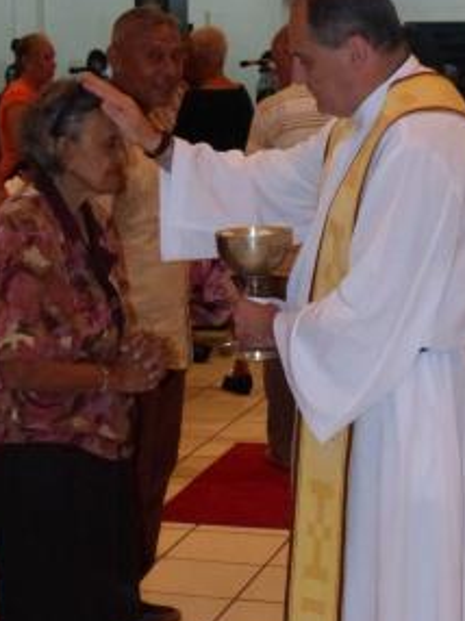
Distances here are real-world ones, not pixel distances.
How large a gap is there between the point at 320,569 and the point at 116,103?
99 centimetres

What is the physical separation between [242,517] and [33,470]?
7.93 feet

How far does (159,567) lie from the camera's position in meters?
5.04

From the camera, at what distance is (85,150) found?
317 cm

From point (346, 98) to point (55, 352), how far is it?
0.73 meters

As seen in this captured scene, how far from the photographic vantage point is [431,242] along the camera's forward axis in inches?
113

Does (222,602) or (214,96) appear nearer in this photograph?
(222,602)

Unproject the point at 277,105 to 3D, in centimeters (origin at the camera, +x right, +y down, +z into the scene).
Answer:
(16, -72, 566)

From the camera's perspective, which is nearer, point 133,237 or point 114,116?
point 114,116

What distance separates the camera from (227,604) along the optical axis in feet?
15.4

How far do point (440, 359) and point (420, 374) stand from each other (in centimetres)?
5

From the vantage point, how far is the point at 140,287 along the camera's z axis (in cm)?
428

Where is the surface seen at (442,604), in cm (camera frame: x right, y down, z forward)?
(38, 54, 298)

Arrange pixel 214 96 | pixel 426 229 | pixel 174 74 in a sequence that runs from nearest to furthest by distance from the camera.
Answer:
pixel 426 229, pixel 174 74, pixel 214 96

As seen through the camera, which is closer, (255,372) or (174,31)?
(174,31)

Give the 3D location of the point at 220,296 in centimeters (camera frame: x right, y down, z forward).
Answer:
(-4, -5, 597)

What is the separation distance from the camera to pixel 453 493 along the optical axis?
2.97 m

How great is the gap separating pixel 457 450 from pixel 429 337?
0.78 feet

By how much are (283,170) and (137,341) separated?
2.01 ft

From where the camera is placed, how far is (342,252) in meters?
3.05

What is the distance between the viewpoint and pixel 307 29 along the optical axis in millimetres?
2996

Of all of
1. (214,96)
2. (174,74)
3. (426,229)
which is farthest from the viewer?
(214,96)

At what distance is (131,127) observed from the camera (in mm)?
3221
